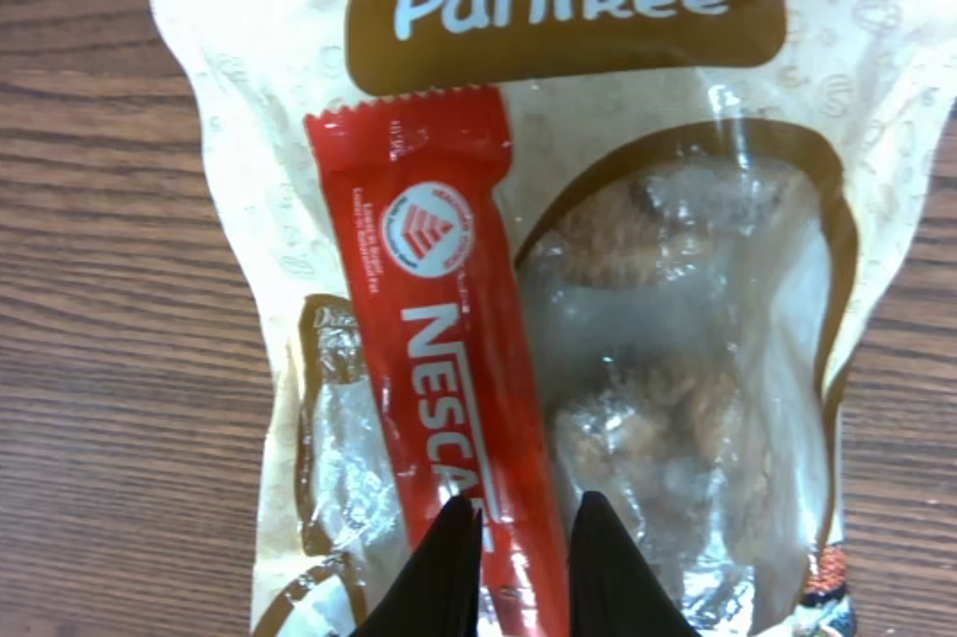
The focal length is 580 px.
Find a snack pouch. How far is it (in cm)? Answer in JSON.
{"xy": [568, 198], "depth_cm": 9.8}
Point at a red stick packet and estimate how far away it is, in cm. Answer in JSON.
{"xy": [413, 152], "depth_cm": 9.2}
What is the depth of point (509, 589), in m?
0.103
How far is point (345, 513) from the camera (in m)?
0.130
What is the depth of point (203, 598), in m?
0.172
